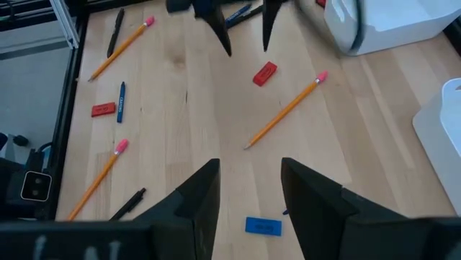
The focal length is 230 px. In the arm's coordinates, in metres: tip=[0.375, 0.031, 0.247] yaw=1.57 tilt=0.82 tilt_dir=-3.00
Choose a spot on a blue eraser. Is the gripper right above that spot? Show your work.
Blue eraser: at (263, 225)
Spot straight below the gripper: (264, 219)
Offset right in the image ~ -0.001 m
Offset up in the image ~ -0.009 m
Image right, in the arm's axes = (cos(yaw), sin(yaw)) = (cos(1.57), sin(1.57)) = (0.001, 1.000)
Image up, in the arm's axes = (-sin(yaw), cos(yaw)) = (-1.000, 0.001)
Move = offset right * image right + offset up * image up = -0.001 * (0.001, 1.000) + (-0.009) * (-1.000, 0.001) = (0.009, -0.001) m
Goal = tip + move = (0.375, 0.031) + (0.009, -0.001) = (0.384, 0.030) m
Distance to move = sqrt(0.009**2 + (-0.001)**2) = 0.009 m
Lined up (within 0.02 m)? 0.009 < 0.02, so yes
